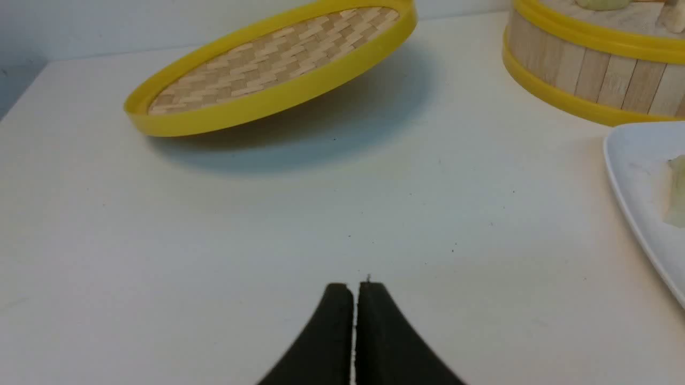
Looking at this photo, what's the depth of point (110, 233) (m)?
The camera is 0.342m from point (110, 233).

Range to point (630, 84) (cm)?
Roughly 35.1cm.

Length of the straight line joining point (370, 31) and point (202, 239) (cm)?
My estimate is 23.4cm.

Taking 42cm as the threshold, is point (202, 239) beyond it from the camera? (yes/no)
No.

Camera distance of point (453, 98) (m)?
0.429m.

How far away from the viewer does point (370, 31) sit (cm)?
Estimated at 42.7cm.

